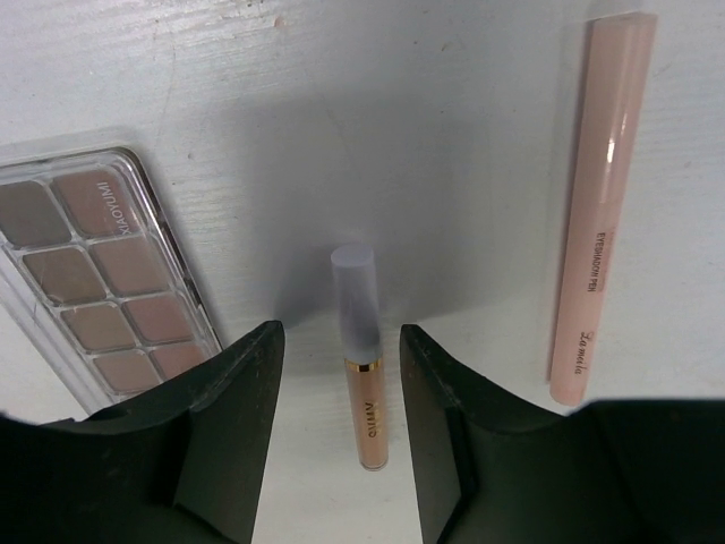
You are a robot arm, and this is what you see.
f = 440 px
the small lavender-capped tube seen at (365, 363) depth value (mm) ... 149
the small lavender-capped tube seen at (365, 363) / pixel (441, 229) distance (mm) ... 51
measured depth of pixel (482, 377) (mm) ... 95
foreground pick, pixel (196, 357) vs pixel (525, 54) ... pixel (525, 54)
